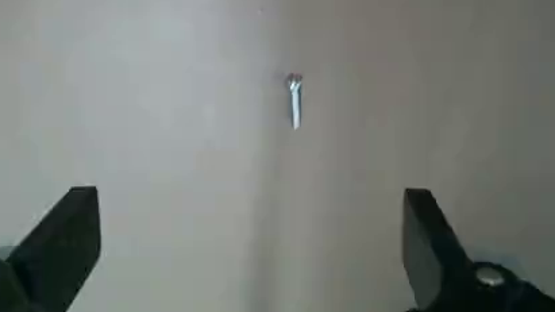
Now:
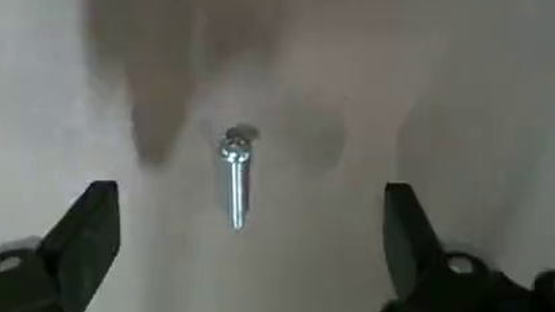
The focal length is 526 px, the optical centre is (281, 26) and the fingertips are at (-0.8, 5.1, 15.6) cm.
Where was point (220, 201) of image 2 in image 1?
[284, 113]
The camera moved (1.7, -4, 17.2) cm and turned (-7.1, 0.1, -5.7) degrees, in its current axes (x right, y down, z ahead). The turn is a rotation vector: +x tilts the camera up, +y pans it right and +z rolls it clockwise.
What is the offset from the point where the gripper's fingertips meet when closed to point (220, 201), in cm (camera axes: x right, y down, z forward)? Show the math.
Same point in image 1: (284, 113)
Lens distortion: small
Corrected for the turn = (284, 113) rotated by (7.1, -0.1, 5.7) degrees = (278, 47)
Shift in y = 47 − 201 = -154 px
Pixels from centre = 47 − 26 = 21 px
Depth = (focal length × move down − pixels from centre × move ahead) ÷ shift = (526 × (-4) − 21 × 17.2) ÷ (-154) = (-2104 − 361.2) ÷ (-154) = -2465.2 ÷ (-154) = 16.0 cm
Right of the camera = (x − centre x) × depth ÷ focal length = (220 − 281) × 16.0 ÷ 526 = -1.9 cm
Down from the camera = (y − centre y) × depth ÷ focal length = (201 − 26) × 16.0 ÷ 526 = 5.3 cm
From the fingertips = (right, down, depth) − fingertips = (-1.9, 5.3, 16.0) − (-0.8, 5.1, 15.6) = (-1.1, 0.2, 0.4) cm
Is that point where the fingertips would close? yes
